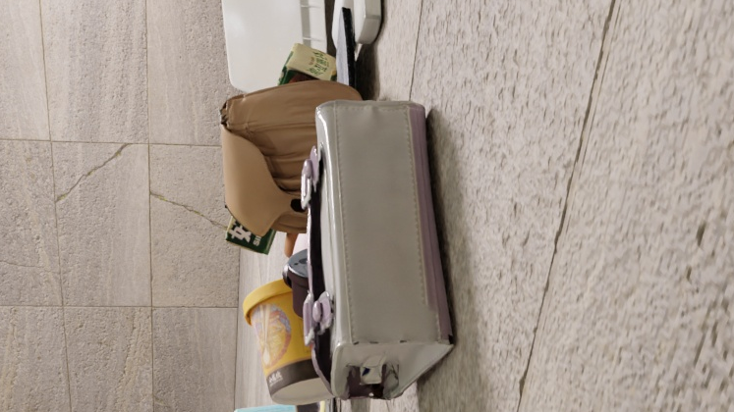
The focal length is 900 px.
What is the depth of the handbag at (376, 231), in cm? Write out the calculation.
Edges: (378, 100), (376, 399)
Actual size: about 23.0 cm
Size in the image = sqrt((378 - 376)^2 + (399 - 100)^2) = 299 px
Distance = focal length * actual size / size in the image = 900 * 23.0 / 299 = 69.2 cm
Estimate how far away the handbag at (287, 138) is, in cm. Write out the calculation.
Edges: (291, 82), (291, 234)
Actual size: about 15.5 cm
Size in the image = 234 - 82 = 152 px
Distance = focal length * actual size / size in the image = 900 * 15.5 / 152 = 91.8 cm
